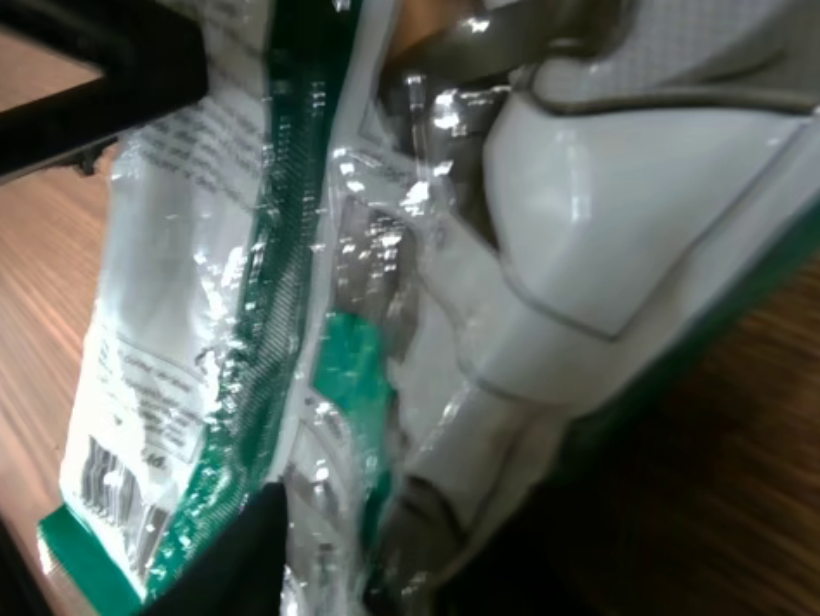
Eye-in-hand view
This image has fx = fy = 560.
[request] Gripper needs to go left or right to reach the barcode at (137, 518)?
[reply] Left.
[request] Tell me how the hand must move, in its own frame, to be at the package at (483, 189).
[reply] Right 14 mm, up 55 mm and back 2 mm.
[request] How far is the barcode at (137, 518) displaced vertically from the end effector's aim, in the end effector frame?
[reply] Down 42 mm.
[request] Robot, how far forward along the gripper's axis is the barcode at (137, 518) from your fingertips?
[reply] ~39 mm.
